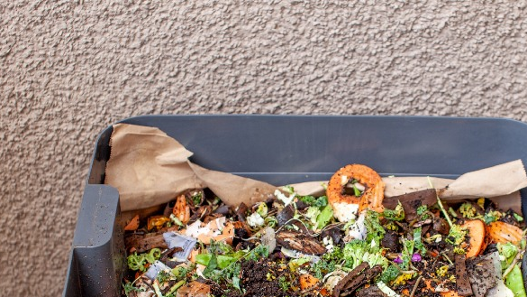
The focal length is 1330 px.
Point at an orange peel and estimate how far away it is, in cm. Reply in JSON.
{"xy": [353, 200], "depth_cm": 163.1}
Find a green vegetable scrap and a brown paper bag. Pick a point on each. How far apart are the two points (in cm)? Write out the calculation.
Green vegetable scrap: at (515, 277), depth ≈ 155.8 cm
Brown paper bag: at (173, 174), depth ≈ 162.8 cm
Offset in the image plane ≈ 43.3 cm
Depth offset = 162.8 − 155.8 = 7.0 cm
Distance = √(offset in the image plane² + depth offset²) = √(43.3² + 7.0²) = 43.9 cm
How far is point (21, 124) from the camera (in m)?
1.746
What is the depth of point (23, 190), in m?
1.796
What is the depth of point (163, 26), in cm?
169.5
